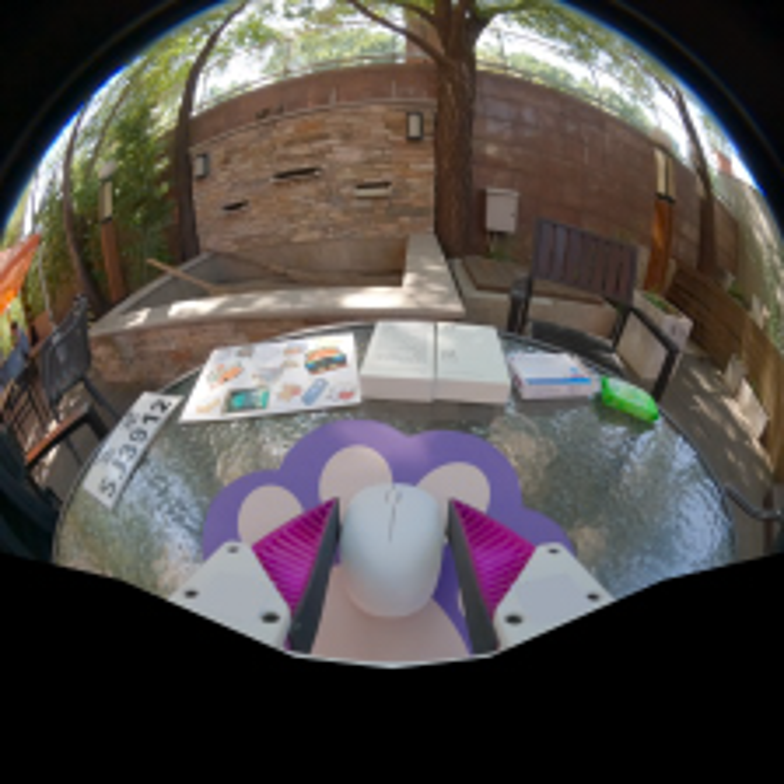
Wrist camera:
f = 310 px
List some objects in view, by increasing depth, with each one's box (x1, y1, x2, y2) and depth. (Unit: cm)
- purple paw mouse pad: [203, 420, 574, 662]; 24.8 cm
- green plastic package: [602, 378, 658, 420]; 28.3 cm
- white box: [508, 354, 598, 399]; 31.1 cm
- white box: [434, 322, 511, 402]; 31.5 cm
- white box: [360, 322, 434, 402]; 31.6 cm
- brown wooden chair: [508, 220, 679, 399]; 97.5 cm
- gray electrical box: [486, 189, 518, 234]; 240.2 cm

